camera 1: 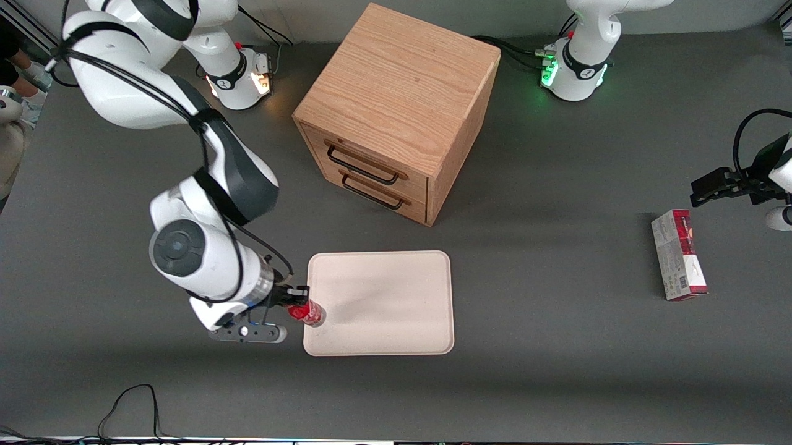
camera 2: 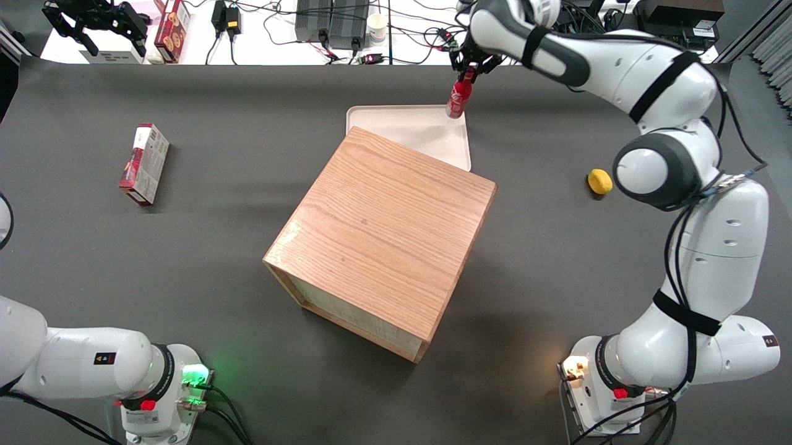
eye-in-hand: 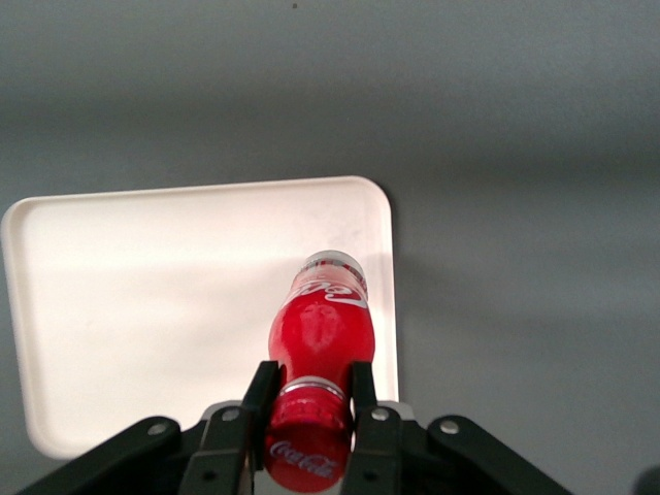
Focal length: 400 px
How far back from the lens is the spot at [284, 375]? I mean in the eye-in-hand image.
About 13.8 cm
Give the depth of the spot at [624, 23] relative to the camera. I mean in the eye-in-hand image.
About 33.0 cm
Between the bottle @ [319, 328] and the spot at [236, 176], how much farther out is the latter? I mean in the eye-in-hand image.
About 21.4 cm
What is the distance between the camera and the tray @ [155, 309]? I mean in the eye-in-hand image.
About 38.4 cm
